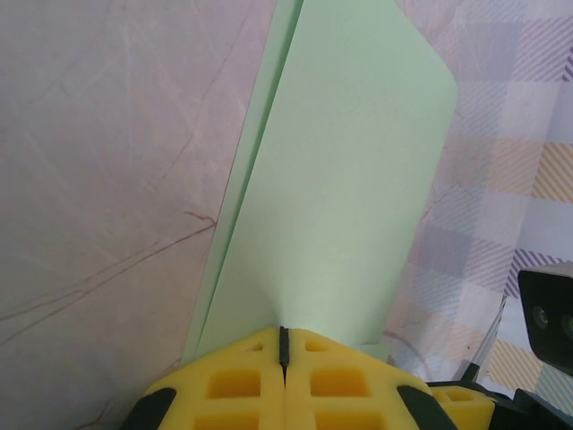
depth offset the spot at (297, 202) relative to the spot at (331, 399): 0.028 m
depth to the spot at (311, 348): 0.080 m
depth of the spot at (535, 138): 0.407 m
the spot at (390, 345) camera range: 0.173 m
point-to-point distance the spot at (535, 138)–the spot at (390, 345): 0.372 m
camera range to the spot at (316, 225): 0.096 m
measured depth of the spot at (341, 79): 0.089 m
